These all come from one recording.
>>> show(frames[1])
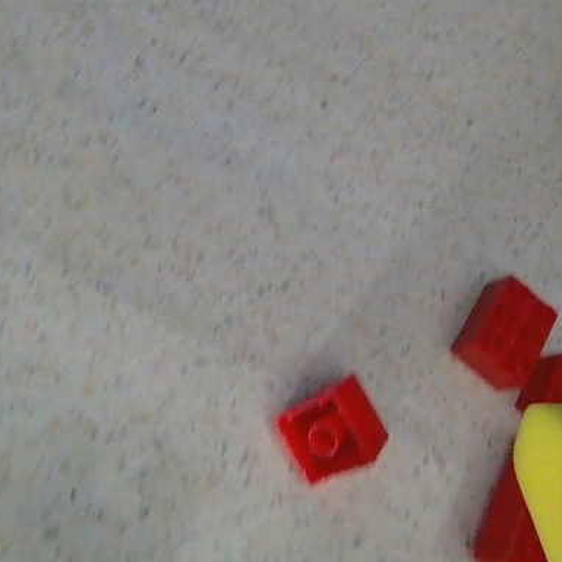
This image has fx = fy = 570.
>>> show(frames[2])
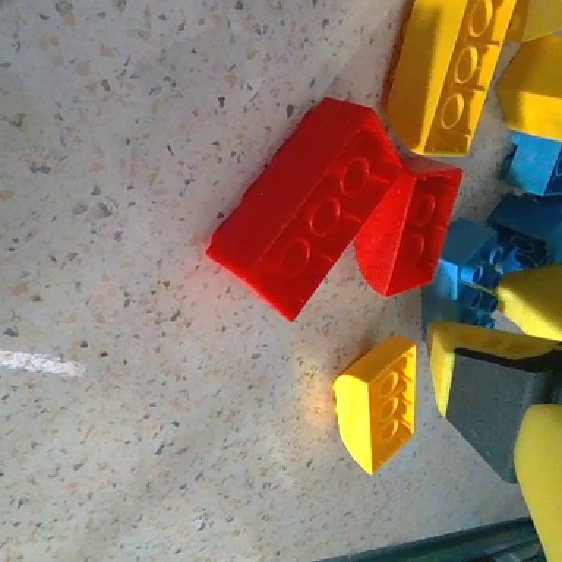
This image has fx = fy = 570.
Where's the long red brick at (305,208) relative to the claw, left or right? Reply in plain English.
Easy: right.
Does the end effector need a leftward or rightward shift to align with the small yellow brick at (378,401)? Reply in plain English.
Right, as far as I can tell.
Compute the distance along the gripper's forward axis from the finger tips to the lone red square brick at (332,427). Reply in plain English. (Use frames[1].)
10.4 cm along the approach axis.
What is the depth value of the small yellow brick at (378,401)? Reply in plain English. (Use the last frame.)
It's about 24.2 cm away.
